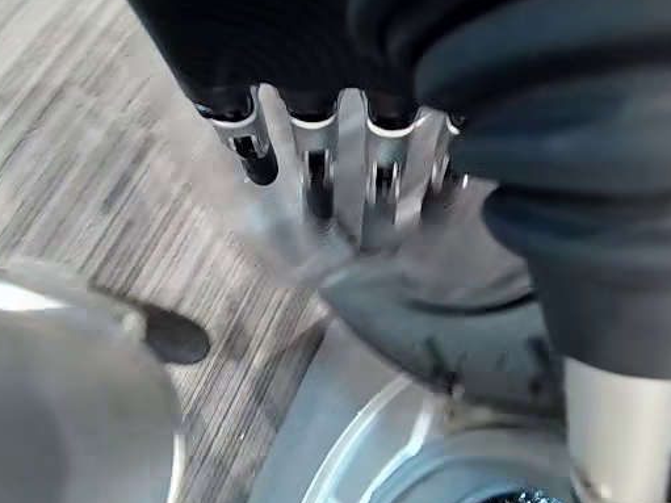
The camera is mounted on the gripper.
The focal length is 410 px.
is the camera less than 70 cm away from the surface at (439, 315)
Yes.
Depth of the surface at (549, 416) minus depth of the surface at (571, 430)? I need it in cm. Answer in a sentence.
The surface at (549, 416) is farther by 16.8 cm.
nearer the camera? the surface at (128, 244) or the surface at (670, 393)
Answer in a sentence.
The surface at (670, 393) is nearer the lens.
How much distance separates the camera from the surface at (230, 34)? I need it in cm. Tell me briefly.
7.7 cm or so.
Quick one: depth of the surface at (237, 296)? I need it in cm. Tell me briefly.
Estimated at 62.0 cm.
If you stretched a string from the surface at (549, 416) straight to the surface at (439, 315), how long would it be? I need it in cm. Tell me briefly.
About 9.8 cm.
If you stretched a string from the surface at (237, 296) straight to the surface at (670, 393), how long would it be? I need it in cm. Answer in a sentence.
I get 59.2 cm.
